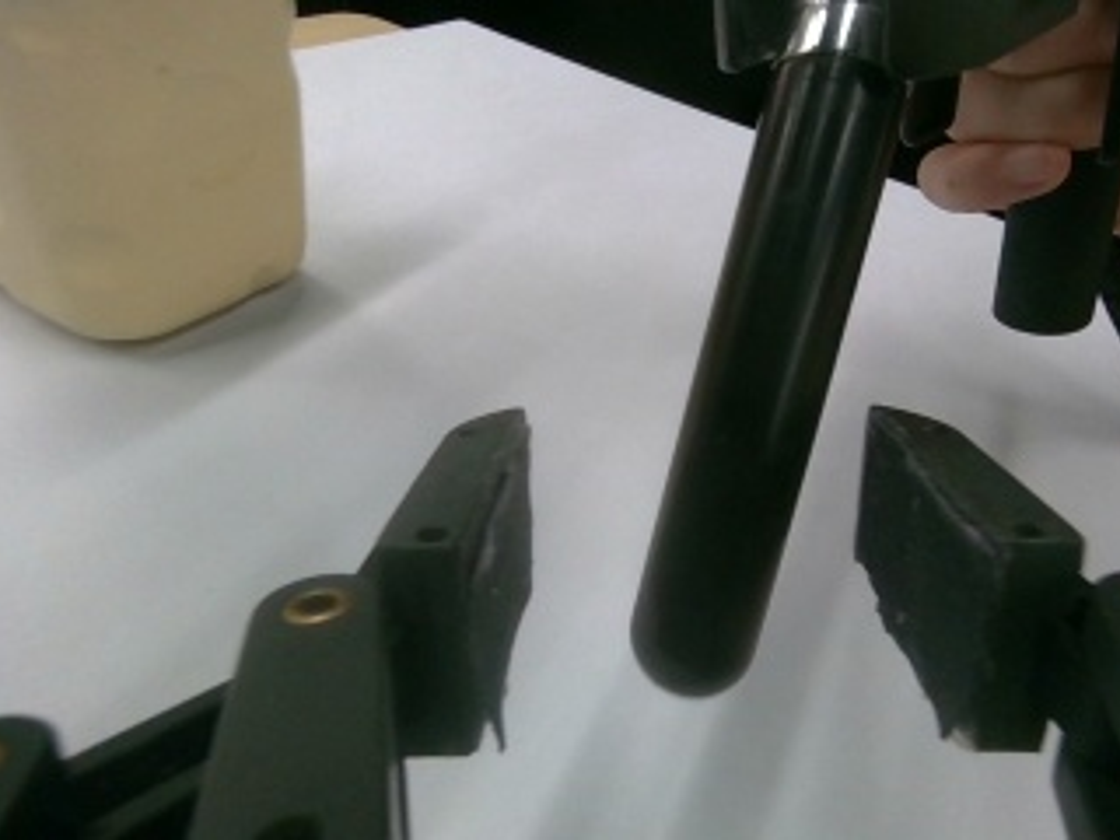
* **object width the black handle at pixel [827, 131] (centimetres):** 1.6
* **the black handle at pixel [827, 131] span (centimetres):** 7.9
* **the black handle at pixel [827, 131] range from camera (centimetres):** 8.5
